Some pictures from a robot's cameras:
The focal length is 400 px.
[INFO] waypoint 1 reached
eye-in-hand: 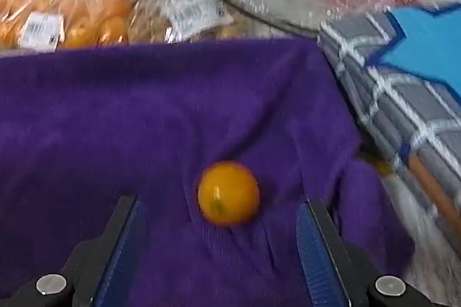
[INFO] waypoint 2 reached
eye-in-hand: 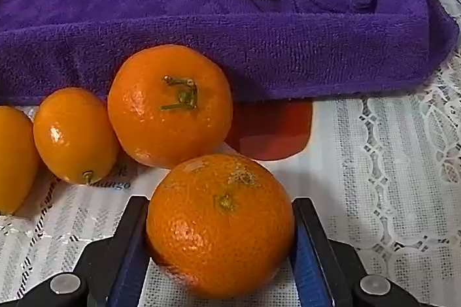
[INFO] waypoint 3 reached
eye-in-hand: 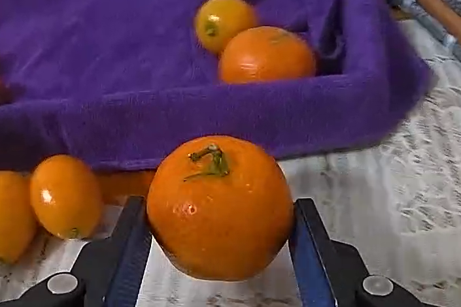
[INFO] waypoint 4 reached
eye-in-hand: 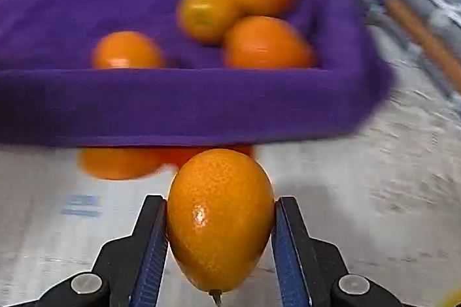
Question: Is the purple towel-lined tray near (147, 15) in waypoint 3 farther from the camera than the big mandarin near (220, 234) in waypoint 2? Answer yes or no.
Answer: Yes

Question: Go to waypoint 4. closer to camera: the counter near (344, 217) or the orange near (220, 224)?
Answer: The orange

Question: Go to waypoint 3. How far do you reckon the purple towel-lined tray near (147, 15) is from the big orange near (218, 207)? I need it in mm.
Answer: 204 millimeters

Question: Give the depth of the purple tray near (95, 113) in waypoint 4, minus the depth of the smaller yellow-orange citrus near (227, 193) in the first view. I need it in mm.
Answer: -32 millimeters

